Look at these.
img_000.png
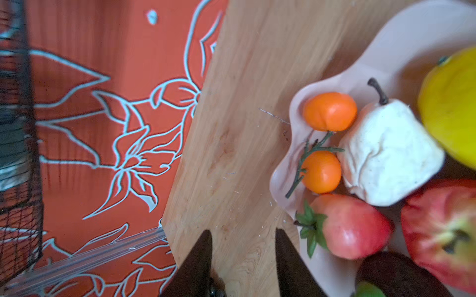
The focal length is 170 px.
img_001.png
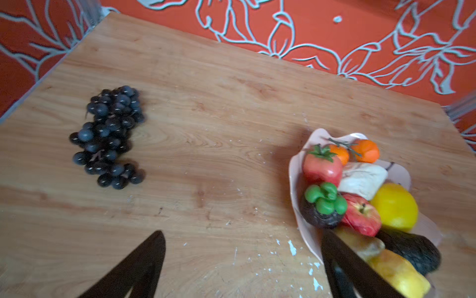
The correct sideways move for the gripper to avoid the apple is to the left.
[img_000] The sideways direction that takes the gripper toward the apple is right.
